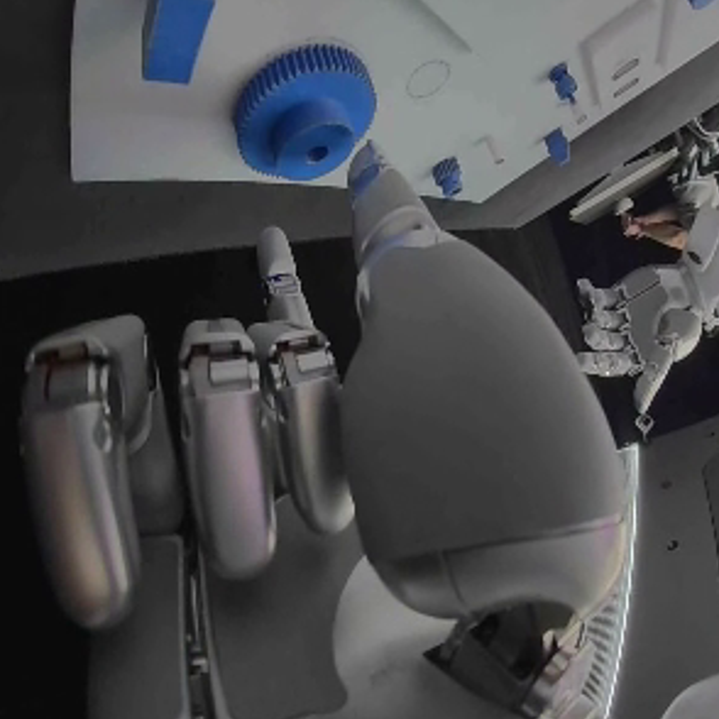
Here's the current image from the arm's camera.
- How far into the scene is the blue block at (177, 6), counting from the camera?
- I'd estimate 0.043 meters.
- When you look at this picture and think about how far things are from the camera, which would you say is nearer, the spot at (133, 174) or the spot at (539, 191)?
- The spot at (133, 174), it seems.
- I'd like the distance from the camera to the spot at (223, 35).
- Around 0.075 meters.
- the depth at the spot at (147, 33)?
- Estimated at 0.049 meters.
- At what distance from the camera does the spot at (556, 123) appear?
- Roughly 0.219 meters from the viewpoint.
